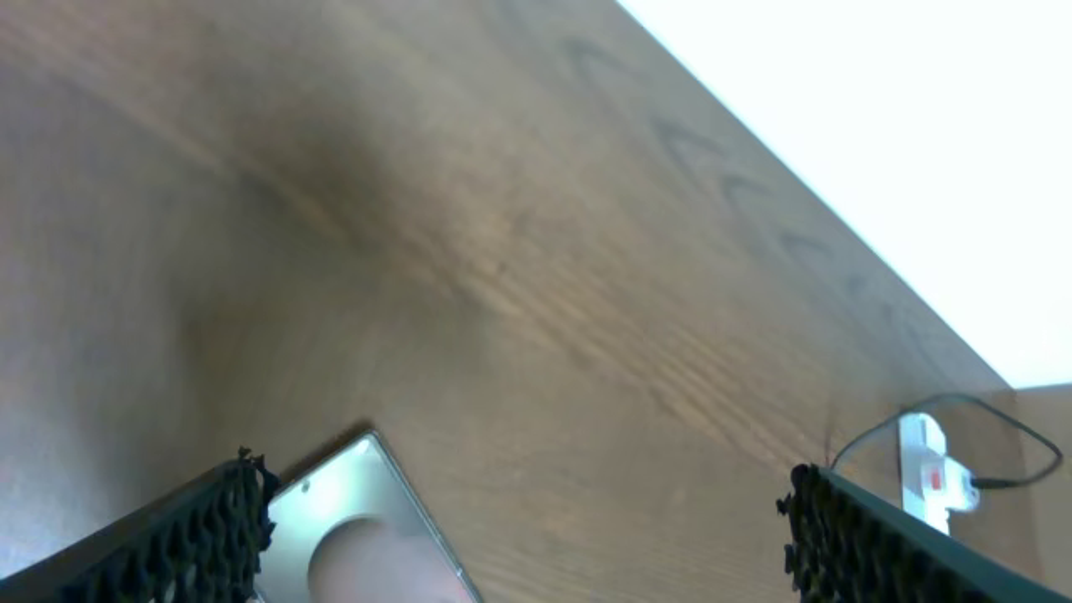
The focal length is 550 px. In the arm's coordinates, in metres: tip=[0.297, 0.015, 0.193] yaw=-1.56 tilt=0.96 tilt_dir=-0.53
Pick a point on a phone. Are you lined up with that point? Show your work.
Phone: pixel (359, 550)
Where the gripper would land if lowered vertically: (275, 484)
Gap right in the image ≈ 0.043 m
Gap up in the image ≈ -0.030 m
Image right, in the arm's axes = (cos(yaw), sin(yaw)) = (cos(-1.56), sin(-1.56)) = (0.011, -1.000)
Image up, in the arm's axes = (-sin(yaw), cos(yaw)) = (1.000, 0.011)
Move = gap right · image right + gap up · image up = 0.043 · (0.011, -1.000) + (-0.030) · (1.000, 0.011) = (-0.030, -0.043) m
Target = tip + move = (0.297, 0.015) + (-0.030, -0.043) = (0.267, -0.028) m
Distance to move = √((-0.030)² + (-0.043)²) = 0.052 m
Lined up (within 0.02 m)? 0.052 ≥ 0.02, so no
